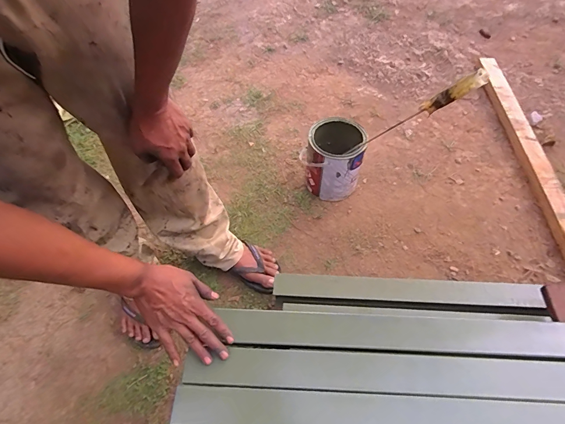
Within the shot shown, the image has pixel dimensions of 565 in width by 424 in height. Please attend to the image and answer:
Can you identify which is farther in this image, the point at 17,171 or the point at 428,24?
the point at 428,24

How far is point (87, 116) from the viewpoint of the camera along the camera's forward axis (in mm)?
552

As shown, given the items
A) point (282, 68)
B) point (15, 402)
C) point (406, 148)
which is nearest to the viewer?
point (15, 402)

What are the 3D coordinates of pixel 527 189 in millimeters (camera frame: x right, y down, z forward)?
(750, -69, 1029)

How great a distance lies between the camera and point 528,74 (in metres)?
1.323

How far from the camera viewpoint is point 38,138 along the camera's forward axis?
0.517m

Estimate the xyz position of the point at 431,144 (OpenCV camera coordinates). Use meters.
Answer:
(0.514, -0.232, 1.156)

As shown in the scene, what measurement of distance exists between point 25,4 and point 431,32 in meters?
1.572

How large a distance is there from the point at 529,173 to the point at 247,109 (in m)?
0.977

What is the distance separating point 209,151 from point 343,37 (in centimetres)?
86.5

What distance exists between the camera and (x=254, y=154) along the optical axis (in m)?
1.168

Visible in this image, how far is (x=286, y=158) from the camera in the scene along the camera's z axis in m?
1.156

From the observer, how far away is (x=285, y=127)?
4.048 ft

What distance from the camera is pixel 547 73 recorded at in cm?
131.5

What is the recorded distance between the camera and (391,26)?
1550mm

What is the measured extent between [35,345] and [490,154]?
57.65 inches

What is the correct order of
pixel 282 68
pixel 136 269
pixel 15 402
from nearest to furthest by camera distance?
pixel 136 269
pixel 15 402
pixel 282 68

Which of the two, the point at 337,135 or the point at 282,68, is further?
the point at 282,68

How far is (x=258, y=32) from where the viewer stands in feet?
5.270

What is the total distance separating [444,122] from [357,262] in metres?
0.652

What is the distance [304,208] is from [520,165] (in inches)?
27.86

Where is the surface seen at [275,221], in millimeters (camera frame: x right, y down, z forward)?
(-22, 28, 1023)

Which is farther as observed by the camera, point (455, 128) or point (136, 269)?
point (455, 128)
